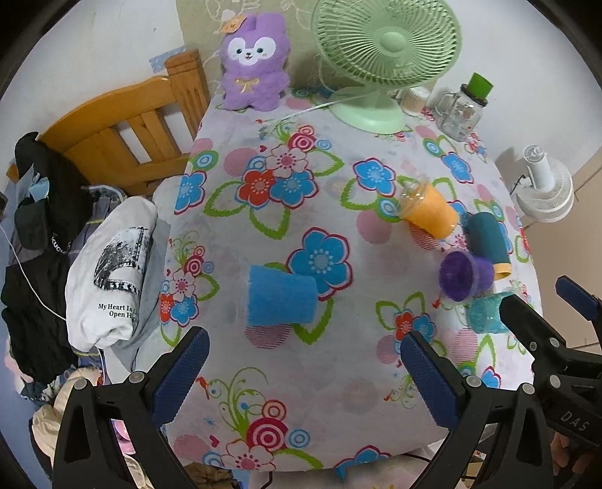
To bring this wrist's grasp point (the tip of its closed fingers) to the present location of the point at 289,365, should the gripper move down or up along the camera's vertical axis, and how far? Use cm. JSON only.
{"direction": "down", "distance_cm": 8.9}

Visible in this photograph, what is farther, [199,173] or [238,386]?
[199,173]

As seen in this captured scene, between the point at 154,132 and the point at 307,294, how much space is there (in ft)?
1.963

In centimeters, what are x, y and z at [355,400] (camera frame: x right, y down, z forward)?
(6.5, 17.2, 24.6)

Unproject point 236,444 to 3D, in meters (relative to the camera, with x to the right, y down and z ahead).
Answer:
(-0.085, 0.230, 0.216)

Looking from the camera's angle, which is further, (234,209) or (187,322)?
(234,209)

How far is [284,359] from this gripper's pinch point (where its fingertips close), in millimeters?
155

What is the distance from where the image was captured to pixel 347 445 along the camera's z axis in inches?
8.79

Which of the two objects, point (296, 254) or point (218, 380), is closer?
point (218, 380)

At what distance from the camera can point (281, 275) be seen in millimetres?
239

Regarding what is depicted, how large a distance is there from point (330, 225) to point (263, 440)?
0.302m

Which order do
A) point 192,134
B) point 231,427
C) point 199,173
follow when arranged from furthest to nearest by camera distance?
point 192,134 > point 199,173 > point 231,427

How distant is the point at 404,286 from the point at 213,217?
0.289 m

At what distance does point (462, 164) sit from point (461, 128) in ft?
0.318

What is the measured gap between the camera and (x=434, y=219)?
28.0 cm

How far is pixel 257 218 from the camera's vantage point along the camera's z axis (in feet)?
1.043

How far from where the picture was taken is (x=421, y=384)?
0.083 metres

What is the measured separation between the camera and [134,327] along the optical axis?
1.131 feet

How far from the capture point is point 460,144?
0.419m

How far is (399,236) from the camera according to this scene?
0.320 meters

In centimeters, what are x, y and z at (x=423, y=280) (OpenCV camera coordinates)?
(17.3, 2.6, 30.0)

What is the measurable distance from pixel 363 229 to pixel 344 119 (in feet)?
0.825

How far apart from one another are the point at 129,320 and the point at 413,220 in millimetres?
508

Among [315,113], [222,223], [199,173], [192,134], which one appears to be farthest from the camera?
[192,134]

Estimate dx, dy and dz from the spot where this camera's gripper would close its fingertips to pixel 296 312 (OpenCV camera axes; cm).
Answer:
(-0.7, 1.7, 10.5)

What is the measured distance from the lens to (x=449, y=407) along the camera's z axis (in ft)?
0.192

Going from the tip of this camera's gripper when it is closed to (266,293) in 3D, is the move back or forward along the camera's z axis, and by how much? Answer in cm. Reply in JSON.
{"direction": "forward", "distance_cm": 9.0}
